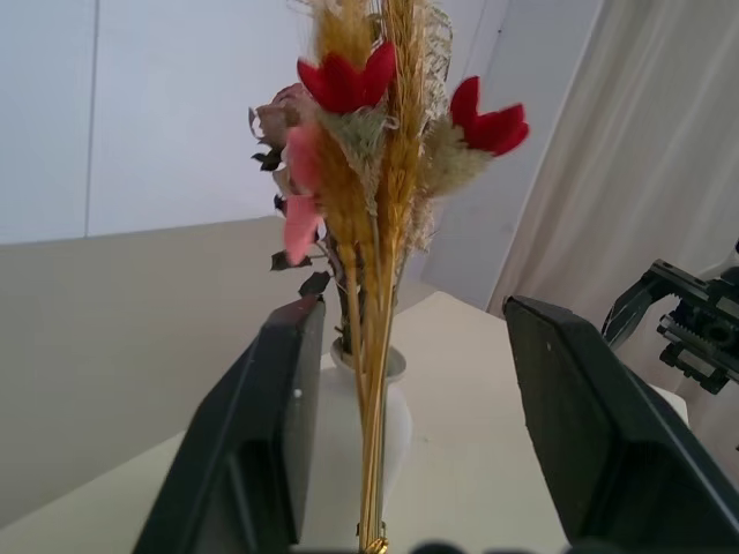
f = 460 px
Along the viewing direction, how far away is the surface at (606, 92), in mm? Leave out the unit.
1236

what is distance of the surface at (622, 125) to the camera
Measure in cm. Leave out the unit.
123.8

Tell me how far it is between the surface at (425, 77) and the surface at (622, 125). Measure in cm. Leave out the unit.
136.9

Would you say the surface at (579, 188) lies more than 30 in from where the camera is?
Yep.

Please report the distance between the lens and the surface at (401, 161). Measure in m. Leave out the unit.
0.114

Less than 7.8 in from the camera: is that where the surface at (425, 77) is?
Yep.

